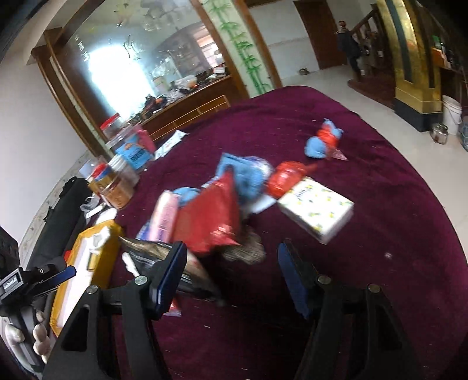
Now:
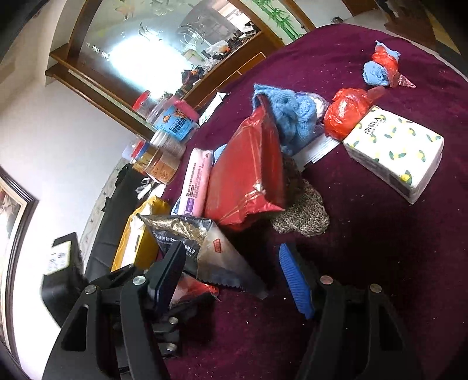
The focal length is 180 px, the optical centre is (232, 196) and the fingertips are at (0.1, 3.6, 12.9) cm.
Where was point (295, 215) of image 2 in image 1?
[240, 249]
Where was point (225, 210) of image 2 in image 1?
[194, 241]
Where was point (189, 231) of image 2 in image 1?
[165, 256]
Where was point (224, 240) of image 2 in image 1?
[193, 263]
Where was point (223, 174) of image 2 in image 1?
[193, 217]
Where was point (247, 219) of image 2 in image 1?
[212, 249]
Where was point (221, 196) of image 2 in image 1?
[190, 232]
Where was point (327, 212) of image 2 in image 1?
[265, 248]
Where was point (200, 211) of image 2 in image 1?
[169, 241]
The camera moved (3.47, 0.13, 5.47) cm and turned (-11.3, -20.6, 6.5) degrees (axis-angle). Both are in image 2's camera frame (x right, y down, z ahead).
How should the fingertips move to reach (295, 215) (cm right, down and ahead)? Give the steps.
Match in image 1: (240, 249)
Lens distortion: too large to triangulate
Estimated depth ≈ 12.2 cm
Right of the camera ≈ 4.4 cm
Down from the camera ≈ 1.4 cm
From the fingertips = (right, down, depth) - fingertips = (4.4, 1.4, 12.2) - (0.1, 3.6, 12.9) = (4.3, -2.2, -0.7) cm
Between the fingers? no
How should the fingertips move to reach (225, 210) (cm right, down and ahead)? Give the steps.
Match in image 1: (194, 241)
Lens distortion: small
Corrected for the turn = (194, 241) rotated by (11.3, 20.6, -6.5) degrees = (263, 204)
Shift in x = 263 - 225 = 38 px
Pixels from centre = 263 - 232 = 31 px
Depth = (focal length · move right - pixels from centre · move ahead) / shift = (180 · 3.47 - 31 · 5.47) / 38 = (624.6 - 169.57) / 38 = 455.03 / 38 = 12.0 cm
Right of the camera = (x - centre x) · depth / focal length = (225 - 232) · 12.0 / 180 = -0.5 cm
Down from the camera = (y - centre y) · depth / focal length = (210 - 196) · 12.0 / 180 = 0.9 cm
From the fingertips = (right, down, depth) - fingertips = (-0.5, 0.9, 12.0) - (0.1, 3.6, 12.9) = (-0.6, -2.7, -0.9) cm
Between the fingers? no
